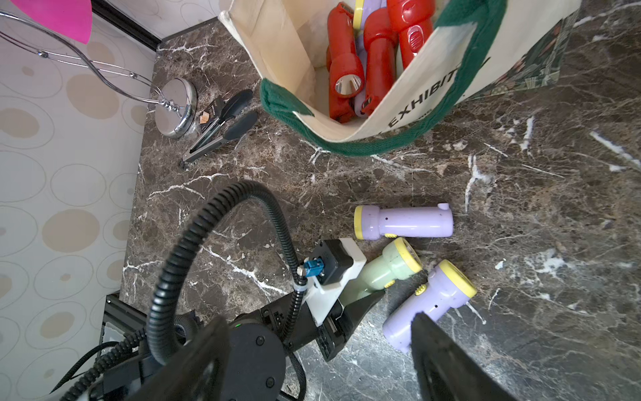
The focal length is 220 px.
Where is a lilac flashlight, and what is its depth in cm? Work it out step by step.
Location: (408, 222)
Edges: (354, 223), (452, 220)
Apparent span = sqrt((452 - 354)^2 + (223 - 220)^2) = 98 px
Real span ≈ 11.9 cm
Depth = focal length * real span / apparent span = 220 * 11.9 / 98 = 26.7 cm
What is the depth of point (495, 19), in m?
0.121
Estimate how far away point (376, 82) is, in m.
0.276
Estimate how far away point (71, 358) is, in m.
0.599
